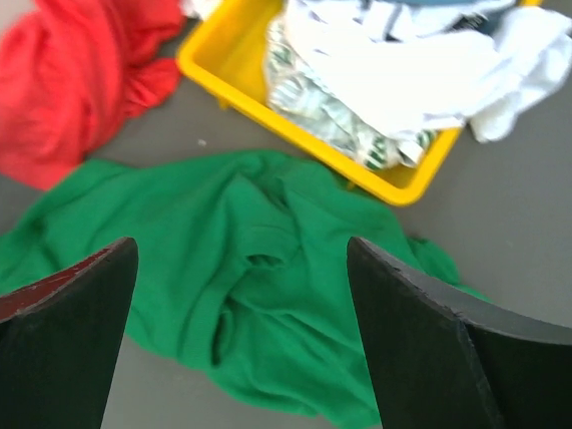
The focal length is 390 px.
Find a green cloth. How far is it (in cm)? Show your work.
Location: (241, 296)
Endpoints: (173, 357), (257, 152)
Apparent span = sqrt((257 - 173)^2 + (357 - 152)^2) = 222 px
Real span ≈ 19.6 cm
Distance from the camera = focal length * real span / apparent span = 390 * 19.6 / 222 = 34.4 cm
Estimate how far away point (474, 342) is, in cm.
6.6
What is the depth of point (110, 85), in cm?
37.0
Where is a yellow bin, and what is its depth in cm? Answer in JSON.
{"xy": [221, 55], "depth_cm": 40.8}
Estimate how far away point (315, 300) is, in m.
0.331
